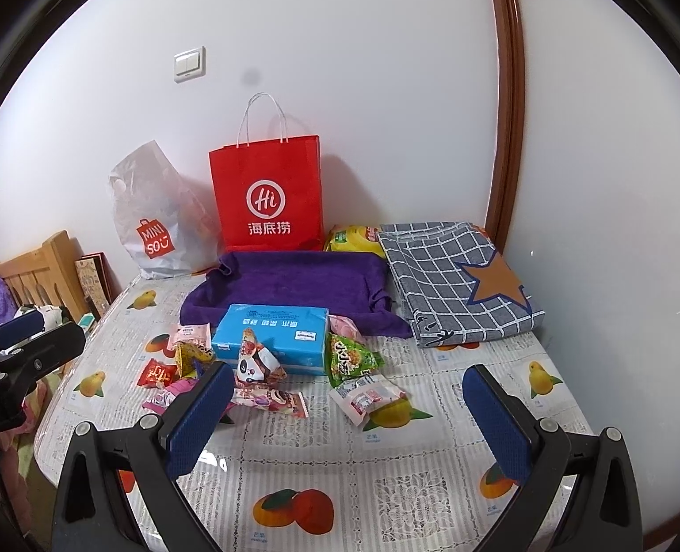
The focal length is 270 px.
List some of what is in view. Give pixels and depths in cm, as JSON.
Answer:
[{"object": "white sachet", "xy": [367, 398], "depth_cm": 29.6}]

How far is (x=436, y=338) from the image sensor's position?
373mm

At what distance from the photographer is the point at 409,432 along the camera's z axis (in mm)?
274

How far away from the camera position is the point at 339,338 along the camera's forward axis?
1.139ft

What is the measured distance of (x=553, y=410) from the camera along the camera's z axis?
0.859 feet

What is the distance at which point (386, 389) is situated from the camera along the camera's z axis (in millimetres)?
315

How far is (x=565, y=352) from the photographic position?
0.41 metres

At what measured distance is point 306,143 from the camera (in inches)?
18.28

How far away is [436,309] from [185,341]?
41.3 cm

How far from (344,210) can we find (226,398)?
623mm

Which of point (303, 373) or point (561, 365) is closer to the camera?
point (303, 373)

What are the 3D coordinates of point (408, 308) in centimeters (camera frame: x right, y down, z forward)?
(11.4, 5.5, 44.3)

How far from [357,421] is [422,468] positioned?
3.76 inches

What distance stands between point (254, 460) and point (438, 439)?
21.3 cm

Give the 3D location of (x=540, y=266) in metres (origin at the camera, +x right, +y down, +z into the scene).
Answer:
(0.471, -0.029, 0.515)

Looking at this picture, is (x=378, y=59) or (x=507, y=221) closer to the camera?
(x=378, y=59)

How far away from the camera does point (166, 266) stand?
1.810ft

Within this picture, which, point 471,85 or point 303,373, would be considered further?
point 471,85
